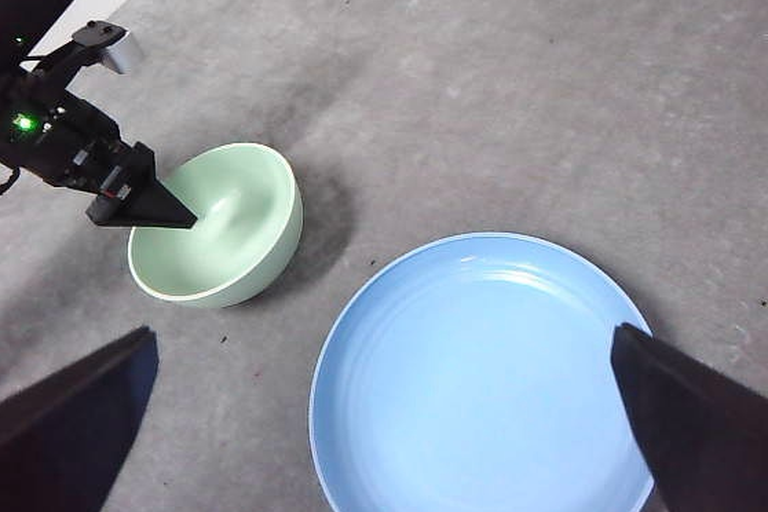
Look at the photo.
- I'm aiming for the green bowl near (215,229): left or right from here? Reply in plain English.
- With the gripper as reference, the green bowl near (215,229) sits to the left.
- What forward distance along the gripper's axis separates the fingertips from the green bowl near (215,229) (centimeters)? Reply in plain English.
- To be level with the green bowl near (215,229), the gripper must still advance 36.7 cm.
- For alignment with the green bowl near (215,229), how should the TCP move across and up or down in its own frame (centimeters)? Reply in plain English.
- To center the green bowl near (215,229) on the tool axis, the gripper moves 14.0 cm to the left and 14.0 cm down.
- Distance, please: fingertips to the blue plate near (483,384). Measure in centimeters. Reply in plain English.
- The blue plate near (483,384) lies roughly 26.0 cm from the fingertips.
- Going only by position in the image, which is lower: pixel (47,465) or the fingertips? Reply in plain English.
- Pixel (47,465) is lower in the image.
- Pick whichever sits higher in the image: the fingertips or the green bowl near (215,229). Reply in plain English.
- In the image, the green bowl near (215,229) appears higher than the fingertips.
